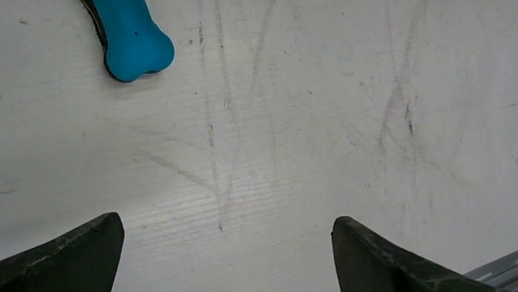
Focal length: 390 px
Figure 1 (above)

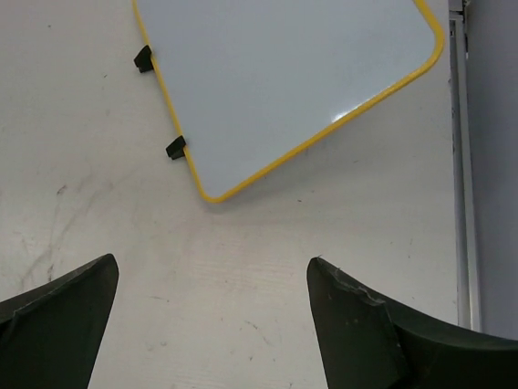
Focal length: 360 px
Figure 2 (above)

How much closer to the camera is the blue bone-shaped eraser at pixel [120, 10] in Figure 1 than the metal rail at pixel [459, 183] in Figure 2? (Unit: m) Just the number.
0.255
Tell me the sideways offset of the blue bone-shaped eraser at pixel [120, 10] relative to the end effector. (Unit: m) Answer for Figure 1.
left 0.060
